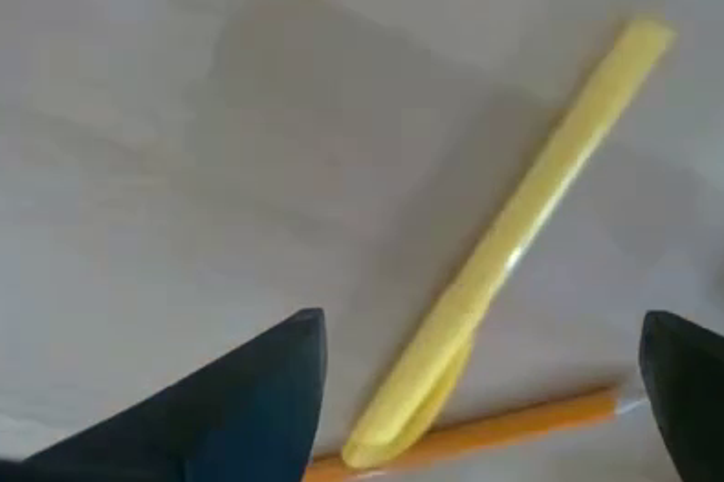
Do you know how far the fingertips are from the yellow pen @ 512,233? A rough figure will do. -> 40 millimeters
